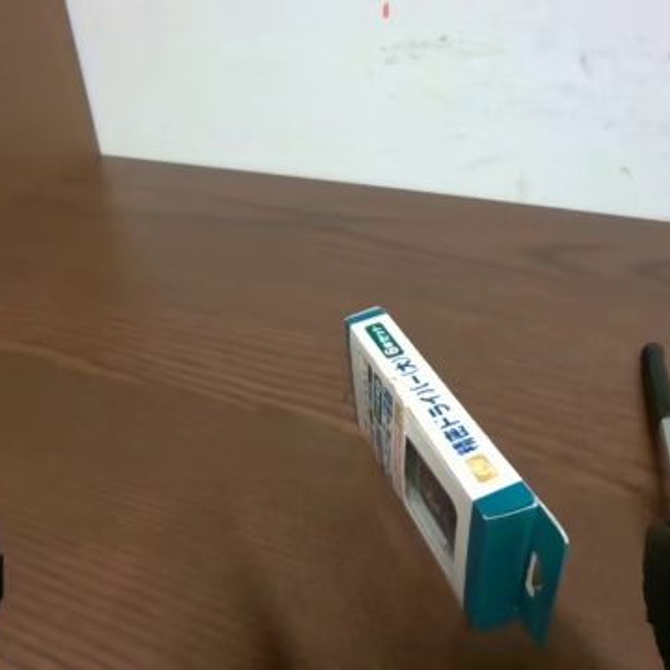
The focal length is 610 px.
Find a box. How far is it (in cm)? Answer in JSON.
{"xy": [451, 458], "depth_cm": 22.6}
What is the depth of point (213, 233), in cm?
55.4
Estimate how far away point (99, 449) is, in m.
0.336
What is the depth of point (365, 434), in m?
0.341
